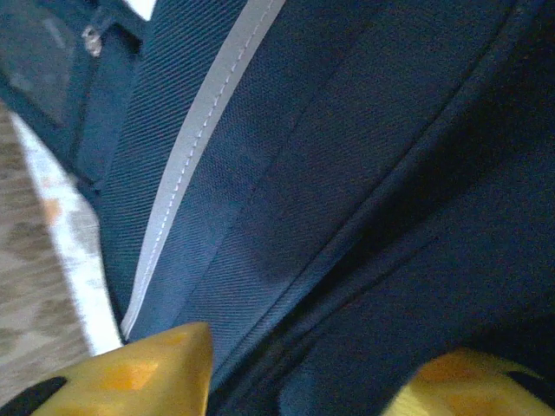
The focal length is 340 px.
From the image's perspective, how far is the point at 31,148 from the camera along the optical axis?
486 millimetres

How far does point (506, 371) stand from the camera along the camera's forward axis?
0.063 meters

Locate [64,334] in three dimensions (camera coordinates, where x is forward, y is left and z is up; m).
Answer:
(0.600, 0.386, -0.228)

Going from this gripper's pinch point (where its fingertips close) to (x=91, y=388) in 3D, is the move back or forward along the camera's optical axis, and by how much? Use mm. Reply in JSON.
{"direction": "back", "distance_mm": 31}

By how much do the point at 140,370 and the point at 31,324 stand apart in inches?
25.59

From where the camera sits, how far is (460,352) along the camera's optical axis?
7.1 centimetres

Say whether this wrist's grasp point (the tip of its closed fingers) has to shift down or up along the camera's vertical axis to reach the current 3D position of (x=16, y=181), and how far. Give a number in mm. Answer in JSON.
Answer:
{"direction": "up", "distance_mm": 79}

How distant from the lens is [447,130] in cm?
6.9

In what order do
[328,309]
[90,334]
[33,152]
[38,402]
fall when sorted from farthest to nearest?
[90,334] > [33,152] > [328,309] > [38,402]

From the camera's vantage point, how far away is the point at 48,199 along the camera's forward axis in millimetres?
500

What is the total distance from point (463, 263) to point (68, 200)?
502 millimetres

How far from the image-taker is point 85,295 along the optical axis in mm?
512

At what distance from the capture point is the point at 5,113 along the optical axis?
1.820 feet

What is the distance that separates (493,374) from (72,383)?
78mm

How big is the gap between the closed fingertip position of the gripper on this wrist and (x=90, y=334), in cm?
57.6

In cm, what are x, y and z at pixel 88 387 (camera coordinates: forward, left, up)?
(6.2, 3.5, -3.3)

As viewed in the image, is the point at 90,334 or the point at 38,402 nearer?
the point at 38,402

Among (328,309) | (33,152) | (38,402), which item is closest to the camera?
(38,402)

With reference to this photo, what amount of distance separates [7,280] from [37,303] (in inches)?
2.42

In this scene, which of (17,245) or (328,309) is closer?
(328,309)

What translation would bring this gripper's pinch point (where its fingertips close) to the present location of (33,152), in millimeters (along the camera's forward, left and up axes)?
(392, 359, 116)

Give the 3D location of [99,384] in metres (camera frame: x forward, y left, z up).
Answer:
(0.065, 0.035, -0.035)

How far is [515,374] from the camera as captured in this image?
0.062m

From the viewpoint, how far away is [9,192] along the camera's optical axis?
55.3 cm

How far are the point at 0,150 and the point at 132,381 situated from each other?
65.2 centimetres

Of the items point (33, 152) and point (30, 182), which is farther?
point (30, 182)

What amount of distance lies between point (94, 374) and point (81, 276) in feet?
1.681
